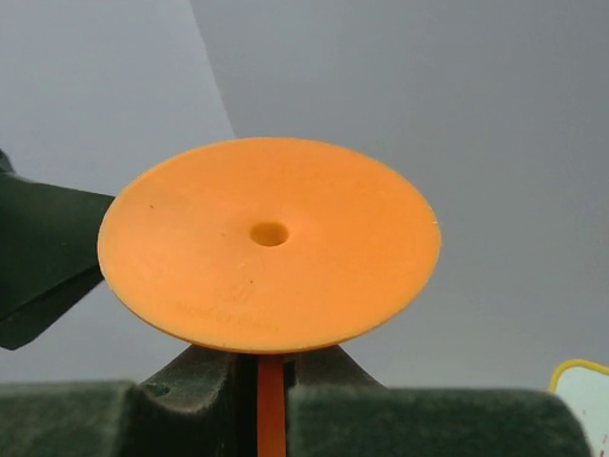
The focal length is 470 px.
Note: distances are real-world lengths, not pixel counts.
The estimated distance from point [33, 318] to point [16, 134] is 456 mm.
The estimated distance from point [78, 367] to point [507, 309] is 529 mm.
The estimated distance from point [586, 200] to point [251, 445] is 477 mm.
